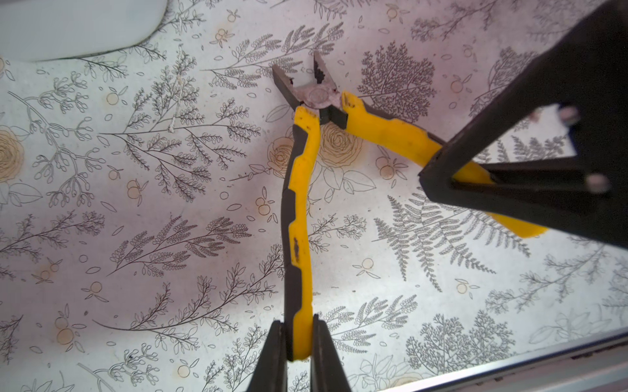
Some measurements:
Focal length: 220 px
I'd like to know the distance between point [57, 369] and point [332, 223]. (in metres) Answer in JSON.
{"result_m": 0.226}
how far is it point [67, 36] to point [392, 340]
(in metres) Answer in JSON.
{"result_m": 0.309}
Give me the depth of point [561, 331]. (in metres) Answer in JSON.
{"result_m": 0.157}
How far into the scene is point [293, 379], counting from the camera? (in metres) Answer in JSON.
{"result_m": 0.159}
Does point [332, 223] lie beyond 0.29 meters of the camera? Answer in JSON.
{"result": false}
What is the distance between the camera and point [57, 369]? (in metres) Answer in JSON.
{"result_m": 0.160}
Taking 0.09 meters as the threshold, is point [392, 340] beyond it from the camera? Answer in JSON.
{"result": true}
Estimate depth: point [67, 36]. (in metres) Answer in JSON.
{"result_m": 0.156}
